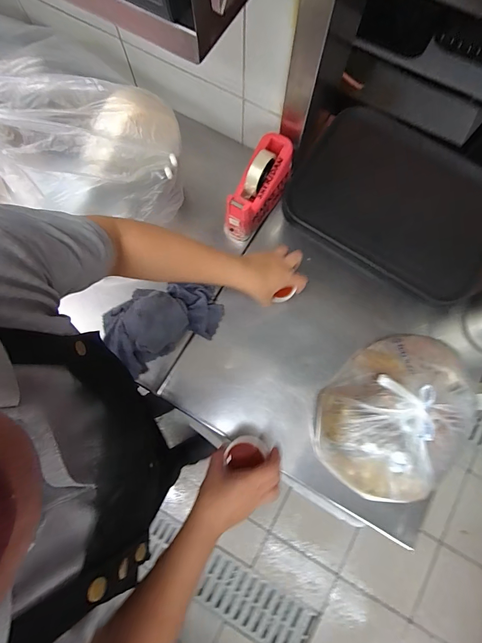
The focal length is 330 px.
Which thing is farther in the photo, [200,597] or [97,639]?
[200,597]

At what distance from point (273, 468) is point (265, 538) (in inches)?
42.45

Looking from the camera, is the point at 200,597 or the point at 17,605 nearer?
the point at 17,605

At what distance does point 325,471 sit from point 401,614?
1194 millimetres

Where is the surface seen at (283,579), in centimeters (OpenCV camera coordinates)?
(17.2, 104.5, 133.5)

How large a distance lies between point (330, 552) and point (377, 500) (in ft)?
3.109

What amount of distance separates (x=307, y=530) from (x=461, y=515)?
657 millimetres

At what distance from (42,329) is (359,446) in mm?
496

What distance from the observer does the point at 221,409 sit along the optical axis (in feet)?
2.180

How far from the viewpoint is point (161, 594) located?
0.401 m

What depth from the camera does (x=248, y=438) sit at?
1.824 ft

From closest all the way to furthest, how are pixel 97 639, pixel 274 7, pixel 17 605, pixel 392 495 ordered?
pixel 17 605 < pixel 97 639 < pixel 274 7 < pixel 392 495

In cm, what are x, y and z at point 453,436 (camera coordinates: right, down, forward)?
(34.2, 18.5, 53.0)

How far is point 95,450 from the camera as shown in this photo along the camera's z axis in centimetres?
29.8

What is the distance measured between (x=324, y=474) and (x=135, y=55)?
3.211 feet

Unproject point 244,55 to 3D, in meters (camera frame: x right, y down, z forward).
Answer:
(0.006, -0.471, 0.586)

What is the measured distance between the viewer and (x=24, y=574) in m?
0.209

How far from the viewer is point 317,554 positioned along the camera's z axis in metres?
1.332

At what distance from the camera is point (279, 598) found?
4.357ft

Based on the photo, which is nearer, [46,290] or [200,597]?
[46,290]

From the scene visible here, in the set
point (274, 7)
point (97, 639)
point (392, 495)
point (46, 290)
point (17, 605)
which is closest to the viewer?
point (17, 605)

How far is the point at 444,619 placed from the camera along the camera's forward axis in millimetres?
1296

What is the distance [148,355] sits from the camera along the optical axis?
67.6 centimetres
